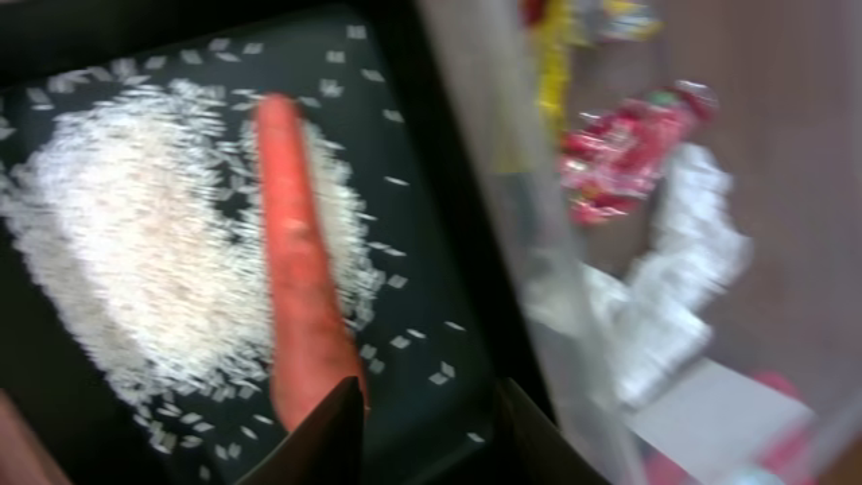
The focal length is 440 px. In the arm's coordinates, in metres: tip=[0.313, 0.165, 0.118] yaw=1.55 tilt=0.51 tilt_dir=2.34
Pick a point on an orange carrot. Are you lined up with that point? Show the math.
Orange carrot: pixel (315, 349)
Where the gripper would land: (339, 294)
Gap right in the picture ≈ -0.013 m
Gap up in the picture ≈ -0.019 m
Picture right, in the arm's axes = (cos(yaw), sin(yaw)) = (cos(1.55), sin(1.55)) = (0.021, 1.000)
Picture up, in the arm's axes = (-sin(yaw), cos(yaw)) = (-1.000, 0.021)
Move = gap right · picture right + gap up · picture up = -0.013 · (0.021, 1.000) + (-0.019) · (-1.000, 0.021) = (0.019, -0.013) m
Target = tip + move = (0.313, 0.165) + (0.019, -0.013) = (0.332, 0.152) m
Distance to move = √(0.019² + (-0.013)²) = 0.023 m
Lined up (within 0.02 m)? 0.023 ≥ 0.02, so no
